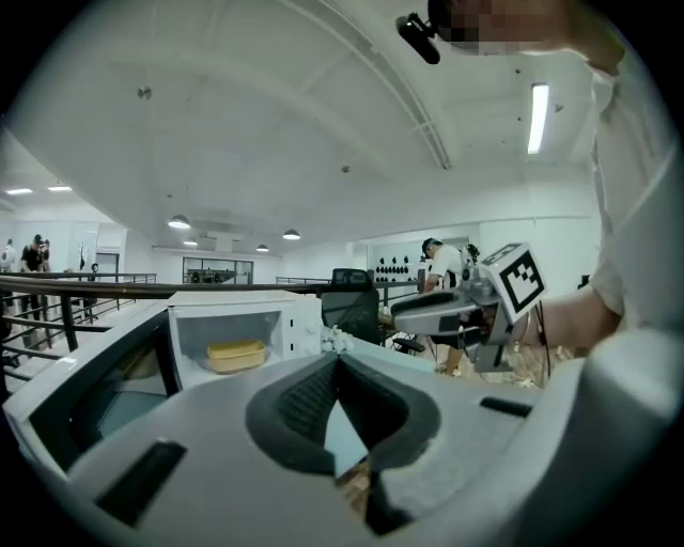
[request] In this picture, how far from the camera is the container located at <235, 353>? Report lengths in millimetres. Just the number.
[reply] 408
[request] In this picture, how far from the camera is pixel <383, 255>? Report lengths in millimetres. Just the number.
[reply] 5553
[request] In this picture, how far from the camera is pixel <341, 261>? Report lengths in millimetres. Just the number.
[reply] 5200
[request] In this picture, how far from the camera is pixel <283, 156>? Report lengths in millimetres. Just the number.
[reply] 2732
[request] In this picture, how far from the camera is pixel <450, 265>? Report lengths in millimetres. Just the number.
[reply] 1231
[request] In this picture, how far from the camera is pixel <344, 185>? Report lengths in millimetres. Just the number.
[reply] 4001
